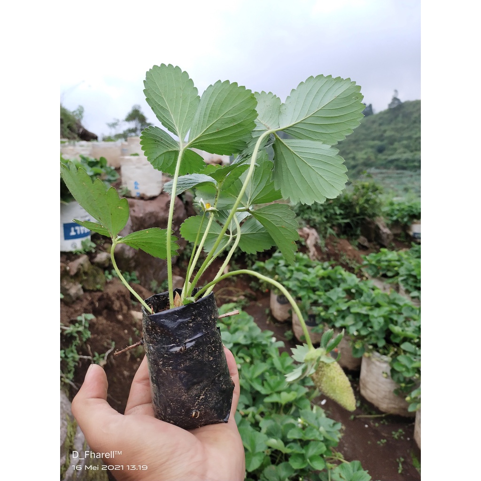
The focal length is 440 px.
Prompt: Set the gripper width for the unripe strawberry at (335,384): how wide is it?
Response: To grasp the unripe strawberry at (335,384), the gripper must open about 0.9 inches.

Prompt: I'm curious how wide the black polybag at (186,362) is.
Response: A grasp on the black polybag at (186,362) requires a jaw opening of about 2.1 inches.

Prompt: If I'm looking through this camera, how far away is the plant stem at (234,206)?
Response: In camera coordinates, the plant stem at (234,206) has a depth of 11.6 inches.

Prompt: What's the physical length of the black polybag at (186,362)?
Response: The length of the black polybag at (186,362) is about 3.9 inches.

